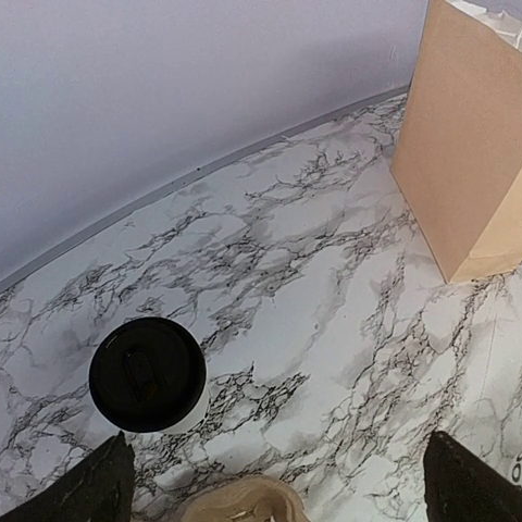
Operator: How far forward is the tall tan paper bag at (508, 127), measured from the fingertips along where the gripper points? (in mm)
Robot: 228
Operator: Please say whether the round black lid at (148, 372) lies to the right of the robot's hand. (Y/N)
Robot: N
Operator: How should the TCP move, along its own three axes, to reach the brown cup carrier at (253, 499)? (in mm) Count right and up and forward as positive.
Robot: -18, -194, 96
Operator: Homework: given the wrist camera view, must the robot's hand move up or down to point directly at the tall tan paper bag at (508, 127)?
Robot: up
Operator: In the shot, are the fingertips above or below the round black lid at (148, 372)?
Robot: below
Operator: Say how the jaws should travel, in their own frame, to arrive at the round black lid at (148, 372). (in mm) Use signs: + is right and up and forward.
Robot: -88, -77, 123
